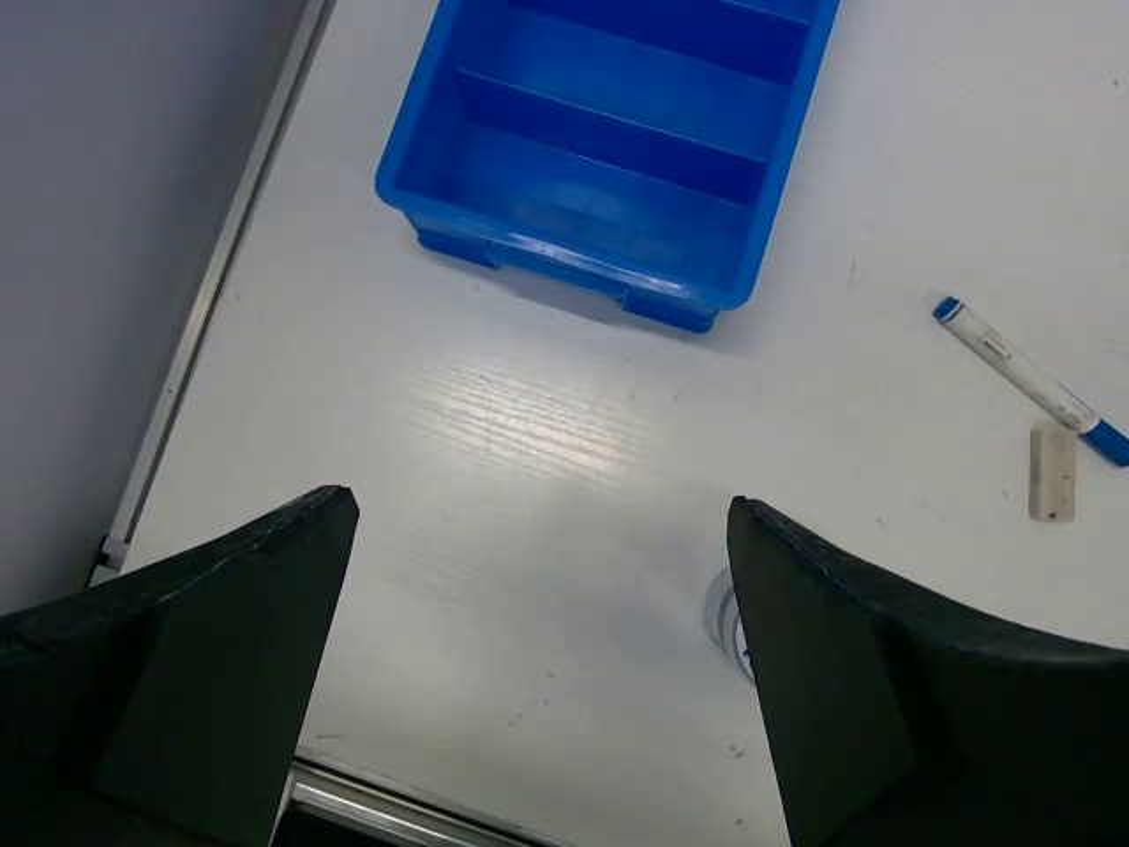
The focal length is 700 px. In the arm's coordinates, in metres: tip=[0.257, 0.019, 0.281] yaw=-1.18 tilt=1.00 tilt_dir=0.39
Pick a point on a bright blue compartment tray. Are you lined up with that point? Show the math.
Bright blue compartment tray: at (602, 145)
Going straight down, the gripper lands at: (555, 509)
Gap right in the image: about 0.026 m
Gap up in the image: about 0.215 m
Image right, in the arm's axes = (cos(yaw), sin(yaw)) = (cos(-1.18), sin(-1.18)) = (0.381, -0.925)
Image up, in the arm's axes = (-sin(yaw), cos(yaw)) = (0.925, 0.381)
Move = gap right * image right + gap up * image up = 0.026 * (0.381, -0.925) + 0.215 * (0.925, 0.381) = (0.209, 0.058) m
Goal = tip + move = (0.257, 0.019) + (0.209, 0.058) = (0.466, 0.077) m
Length of the move = sqrt(0.209^2 + 0.058^2) = 0.217 m
Lined up (within 0.02 m)? 0.217 >= 0.02, so no
